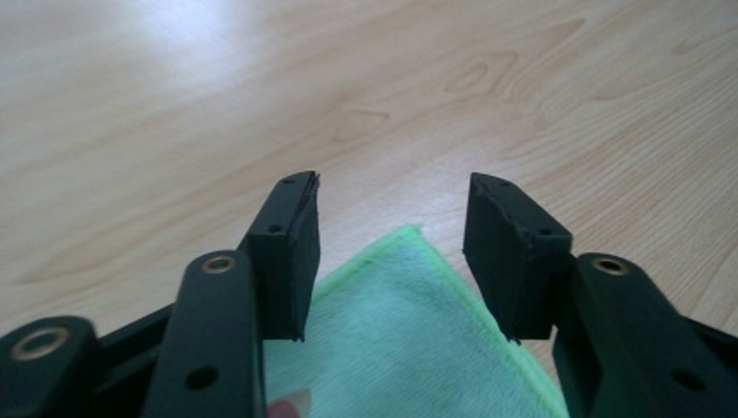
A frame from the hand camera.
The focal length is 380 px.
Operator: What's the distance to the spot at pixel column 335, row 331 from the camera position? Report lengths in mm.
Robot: Approximately 134 mm.
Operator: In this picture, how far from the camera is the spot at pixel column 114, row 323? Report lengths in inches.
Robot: It's 4.9 in away.
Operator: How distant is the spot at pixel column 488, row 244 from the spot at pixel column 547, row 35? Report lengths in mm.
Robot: ~206 mm
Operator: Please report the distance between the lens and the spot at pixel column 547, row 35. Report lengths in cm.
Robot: Approximately 23.8 cm.
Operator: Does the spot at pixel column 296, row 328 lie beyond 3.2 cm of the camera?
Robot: yes
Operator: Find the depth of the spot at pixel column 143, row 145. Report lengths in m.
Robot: Its depth is about 0.158 m.
